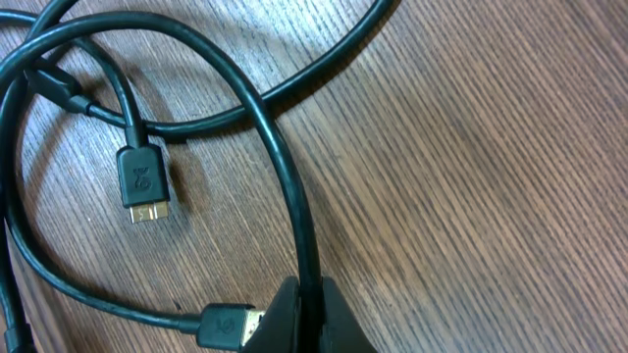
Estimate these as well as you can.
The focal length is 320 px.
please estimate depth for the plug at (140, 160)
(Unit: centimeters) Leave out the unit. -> 11.4
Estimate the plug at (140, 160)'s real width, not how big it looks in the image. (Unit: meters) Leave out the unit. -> 0.016
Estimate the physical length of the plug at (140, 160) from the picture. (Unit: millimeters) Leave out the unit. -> 27
